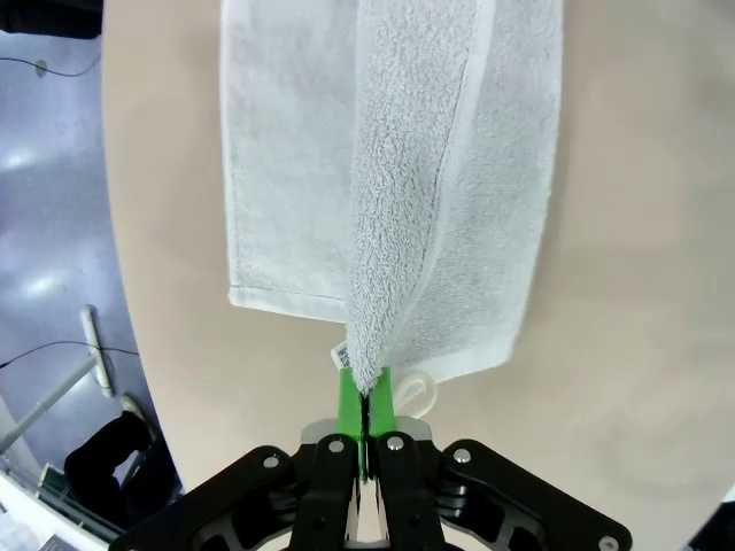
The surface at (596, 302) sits 22.9 centimetres from the camera.
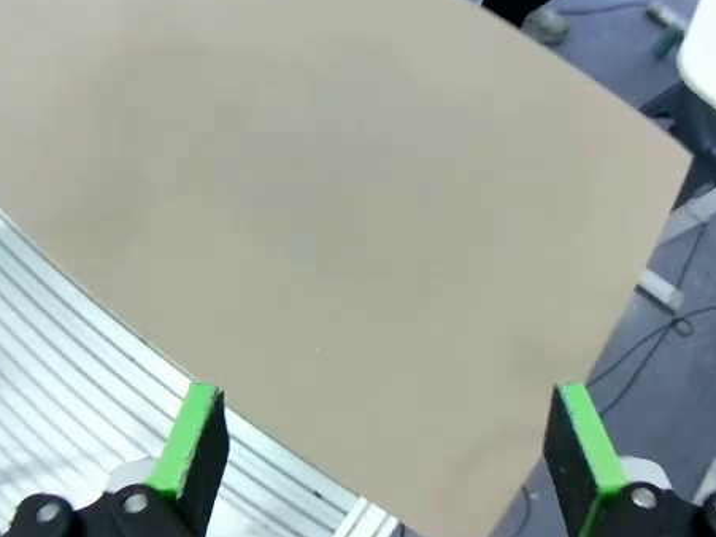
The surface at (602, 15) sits 179.0 centimetres from the camera.
